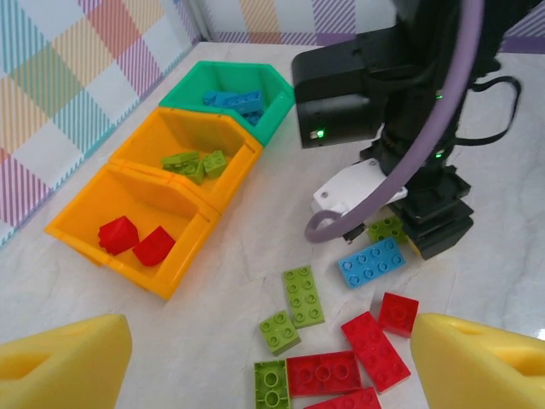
1. If someone blew on the square blue brick at x=379, y=259 from the side facing away from the middle of the photo, which way would it drift in the image, left or right?
left
2. To push the square blue brick at x=379, y=259 toward the gripper, which side of it should your hand go on, right or left, as seen from the camera?
right
